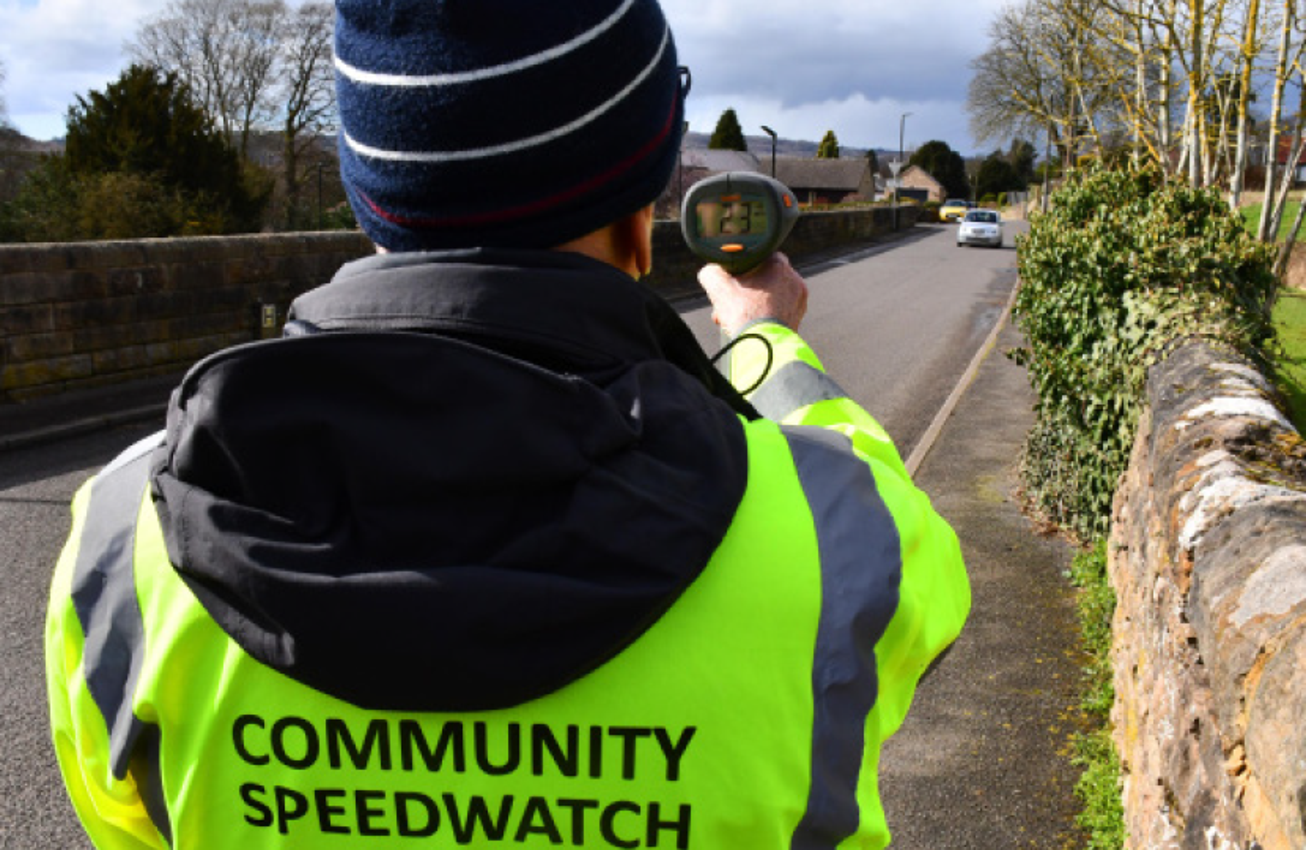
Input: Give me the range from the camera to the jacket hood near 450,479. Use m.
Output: 1.215 m
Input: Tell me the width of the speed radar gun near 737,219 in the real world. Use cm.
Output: 9.8 cm
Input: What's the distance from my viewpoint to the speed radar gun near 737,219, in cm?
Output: 147.1 cm
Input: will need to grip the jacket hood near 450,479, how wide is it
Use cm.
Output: 31.9 cm
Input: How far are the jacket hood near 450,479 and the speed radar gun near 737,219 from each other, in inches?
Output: 15.4 in
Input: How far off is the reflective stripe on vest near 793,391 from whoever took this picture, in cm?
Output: 139.4 cm
